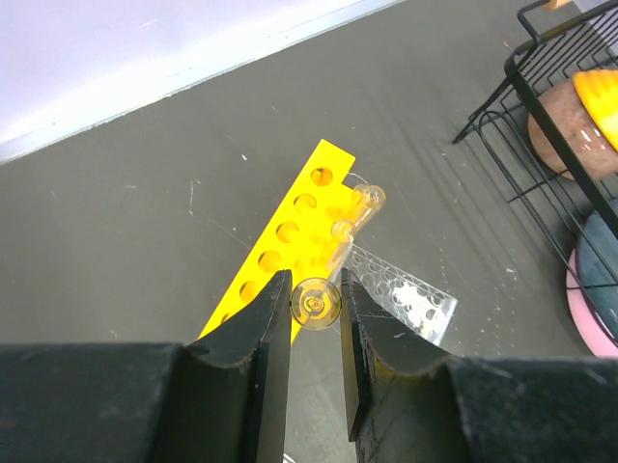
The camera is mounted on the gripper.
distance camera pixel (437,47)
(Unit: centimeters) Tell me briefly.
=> Roughly 52.0 cm from the viewpoint.
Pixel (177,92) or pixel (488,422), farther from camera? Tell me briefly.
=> Pixel (177,92), by depth.
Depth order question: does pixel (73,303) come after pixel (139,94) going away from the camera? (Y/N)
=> N.
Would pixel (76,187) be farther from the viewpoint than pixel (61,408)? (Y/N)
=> Y.
